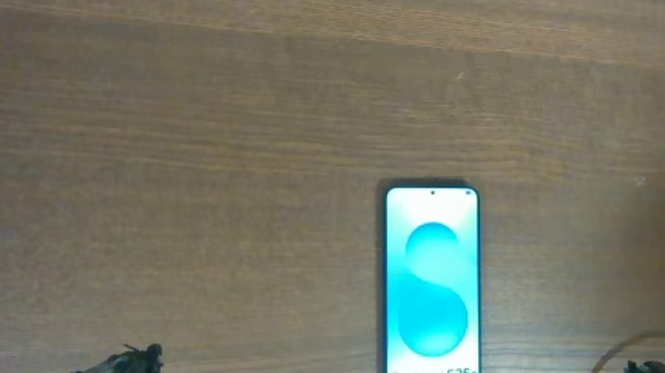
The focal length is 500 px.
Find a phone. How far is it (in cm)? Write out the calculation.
Position in the image: (429, 213)
Edge pixels: (384, 289), (480, 289)
Span in pixels = 480 − 384 = 96 px
Real span ≈ 7.5 cm
Depth = focal length × real span ÷ span in pixels = 500 × 7.5 ÷ 96 = 39.1 cm
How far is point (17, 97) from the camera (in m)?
0.340
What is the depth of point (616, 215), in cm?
43.4
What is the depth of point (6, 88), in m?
0.339
